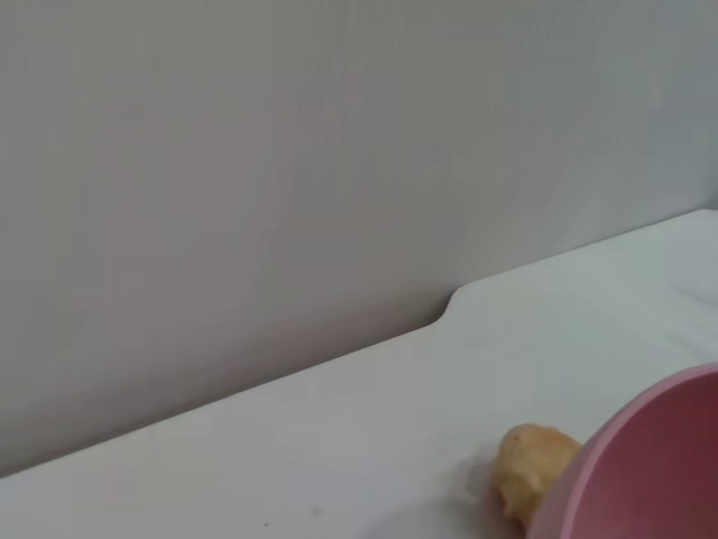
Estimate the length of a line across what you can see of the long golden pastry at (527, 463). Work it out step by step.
True size: about 4.6 cm
Edge pixels: (502, 502), (552, 427)
Size in pixels = sqrt((552 - 502)^2 + (502 - 427)^2) = 90 px
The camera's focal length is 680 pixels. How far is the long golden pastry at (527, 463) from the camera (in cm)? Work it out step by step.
Distance = focal length * true size / size in pixels = 680 * 4.6 / 90 = 34.8 cm
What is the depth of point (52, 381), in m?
0.325
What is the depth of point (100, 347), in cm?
33.0
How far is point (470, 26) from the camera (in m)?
0.349
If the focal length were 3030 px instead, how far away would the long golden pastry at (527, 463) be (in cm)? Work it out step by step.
Distance = focal length * true size / size in pixels = 3030 * 4.6 / 90 = 154.9 cm
